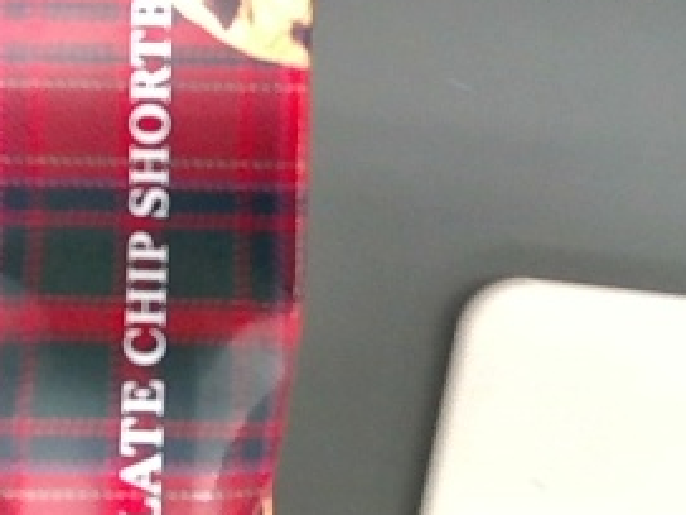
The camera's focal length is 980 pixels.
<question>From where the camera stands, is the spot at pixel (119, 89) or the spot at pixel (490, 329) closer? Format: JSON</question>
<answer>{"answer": "spot at pixel (119, 89)"}</answer>
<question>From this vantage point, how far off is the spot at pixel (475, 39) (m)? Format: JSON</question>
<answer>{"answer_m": 0.531}</answer>
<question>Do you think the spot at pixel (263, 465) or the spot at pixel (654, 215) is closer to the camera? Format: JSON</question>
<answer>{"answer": "spot at pixel (263, 465)"}</answer>
